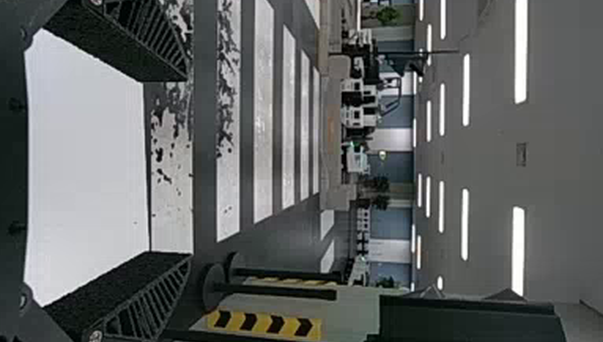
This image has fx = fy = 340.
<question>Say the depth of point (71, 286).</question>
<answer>It's roughly 48.3 centimeters from the lens.</answer>
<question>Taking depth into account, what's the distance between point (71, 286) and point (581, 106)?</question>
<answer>They're about 328.6 centimeters apart.</answer>
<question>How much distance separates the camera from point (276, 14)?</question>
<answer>I'd say 376.7 centimeters.</answer>
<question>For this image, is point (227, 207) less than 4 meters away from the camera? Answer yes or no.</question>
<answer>Yes</answer>
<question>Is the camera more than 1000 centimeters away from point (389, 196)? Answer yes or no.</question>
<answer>Yes</answer>
